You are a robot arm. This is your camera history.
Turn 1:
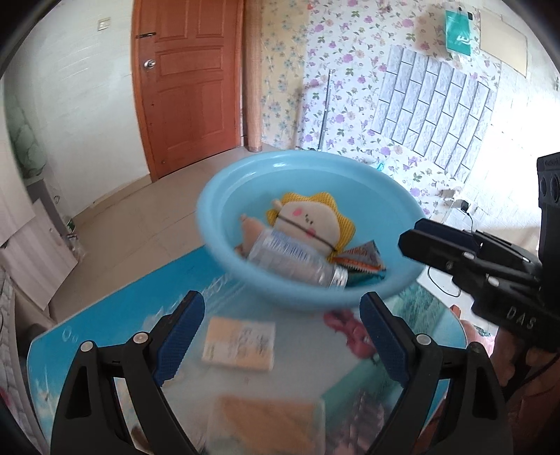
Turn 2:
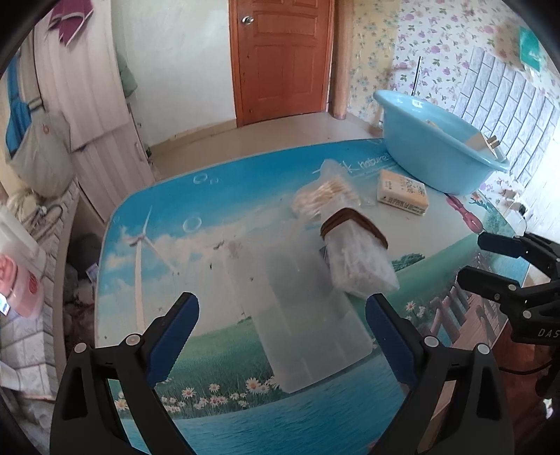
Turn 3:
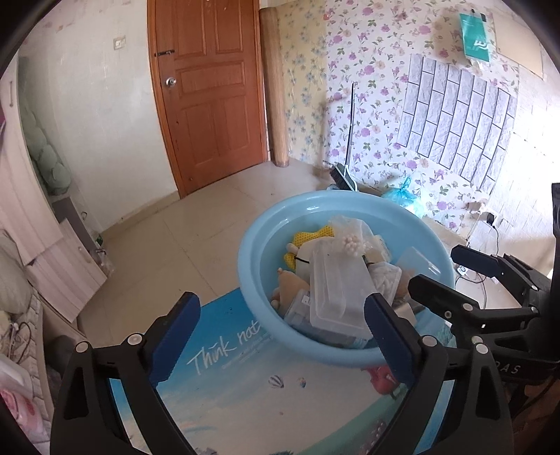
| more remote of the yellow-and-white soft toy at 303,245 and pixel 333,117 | pixel 333,117 |
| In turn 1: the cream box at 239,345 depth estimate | 17 centimetres |
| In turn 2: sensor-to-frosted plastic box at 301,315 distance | 15 centimetres |
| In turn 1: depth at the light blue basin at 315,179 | 32 centimetres |
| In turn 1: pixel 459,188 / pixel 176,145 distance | 192 centimetres |
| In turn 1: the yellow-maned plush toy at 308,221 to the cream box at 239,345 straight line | 15 centimetres |
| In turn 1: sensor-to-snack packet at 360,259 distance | 18 centimetres |
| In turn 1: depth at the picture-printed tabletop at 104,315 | 19 centimetres |
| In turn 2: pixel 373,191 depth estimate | 24 centimetres |
